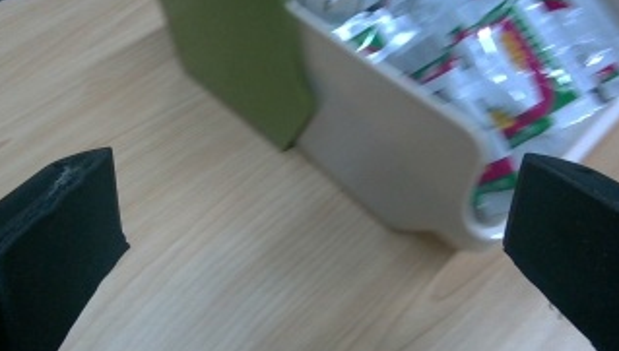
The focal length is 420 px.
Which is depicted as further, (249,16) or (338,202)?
(338,202)

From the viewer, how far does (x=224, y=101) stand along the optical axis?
298 millimetres

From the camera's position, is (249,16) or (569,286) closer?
(569,286)

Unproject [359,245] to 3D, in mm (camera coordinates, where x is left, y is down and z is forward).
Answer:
(-28, 39, 244)

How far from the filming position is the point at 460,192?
171mm

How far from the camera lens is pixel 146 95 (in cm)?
31.3

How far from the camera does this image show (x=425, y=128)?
16.1cm

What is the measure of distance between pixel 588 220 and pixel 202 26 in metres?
0.226

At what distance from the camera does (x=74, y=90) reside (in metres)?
0.320

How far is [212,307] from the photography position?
22.6 cm

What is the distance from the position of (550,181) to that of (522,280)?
0.173m

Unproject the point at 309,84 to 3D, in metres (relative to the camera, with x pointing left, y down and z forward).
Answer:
(0.000, -0.045, 0.207)

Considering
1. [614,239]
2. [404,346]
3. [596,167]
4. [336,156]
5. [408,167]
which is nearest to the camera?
[614,239]

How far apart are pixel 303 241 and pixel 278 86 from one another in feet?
0.294

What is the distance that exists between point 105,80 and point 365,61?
25.0 centimetres

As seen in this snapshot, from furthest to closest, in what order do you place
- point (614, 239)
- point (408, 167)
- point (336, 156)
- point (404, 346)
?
1. point (336, 156)
2. point (404, 346)
3. point (408, 167)
4. point (614, 239)

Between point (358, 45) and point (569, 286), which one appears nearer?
point (569, 286)

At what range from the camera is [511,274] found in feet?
0.765

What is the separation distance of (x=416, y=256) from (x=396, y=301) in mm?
28

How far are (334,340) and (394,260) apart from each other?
5.4cm

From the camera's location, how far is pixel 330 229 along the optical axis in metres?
0.249

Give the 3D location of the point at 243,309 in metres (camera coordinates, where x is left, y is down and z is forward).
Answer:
(0.036, 0.071, 0.225)

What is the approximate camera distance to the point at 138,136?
0.955ft
